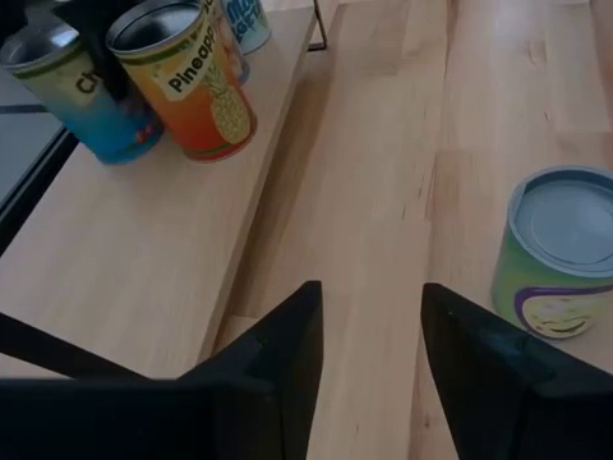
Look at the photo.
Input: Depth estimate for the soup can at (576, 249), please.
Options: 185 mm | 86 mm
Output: 185 mm
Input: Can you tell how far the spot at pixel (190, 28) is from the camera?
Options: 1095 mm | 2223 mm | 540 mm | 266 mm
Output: 266 mm
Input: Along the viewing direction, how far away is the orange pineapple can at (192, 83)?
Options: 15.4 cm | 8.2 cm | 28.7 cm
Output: 28.7 cm
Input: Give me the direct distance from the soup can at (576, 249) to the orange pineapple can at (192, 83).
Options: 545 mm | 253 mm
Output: 253 mm
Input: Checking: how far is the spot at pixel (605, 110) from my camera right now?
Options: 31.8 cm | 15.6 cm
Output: 31.8 cm
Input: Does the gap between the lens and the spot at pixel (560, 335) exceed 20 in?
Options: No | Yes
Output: No
